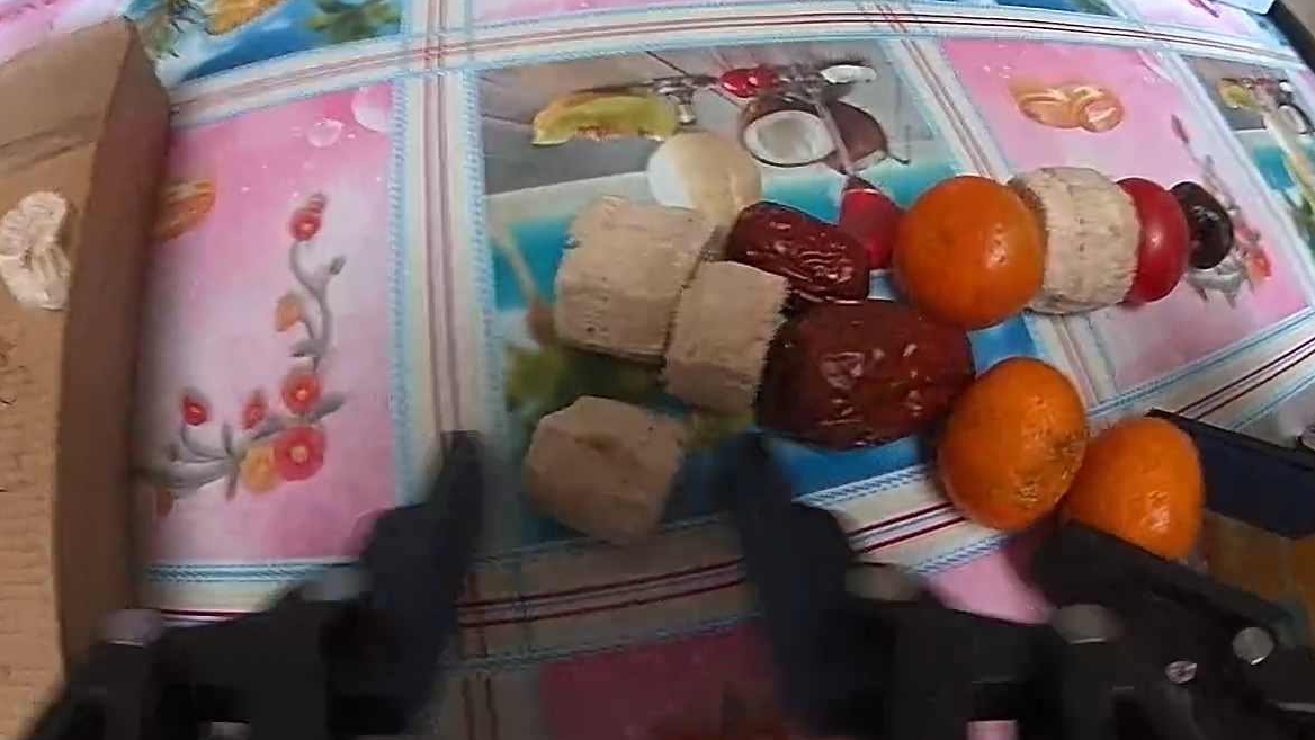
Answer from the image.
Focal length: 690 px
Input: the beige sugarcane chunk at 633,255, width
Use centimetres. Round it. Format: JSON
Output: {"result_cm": 2}
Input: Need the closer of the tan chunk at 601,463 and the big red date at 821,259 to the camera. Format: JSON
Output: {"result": "tan chunk"}
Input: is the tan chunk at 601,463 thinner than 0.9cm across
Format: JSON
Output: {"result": false}
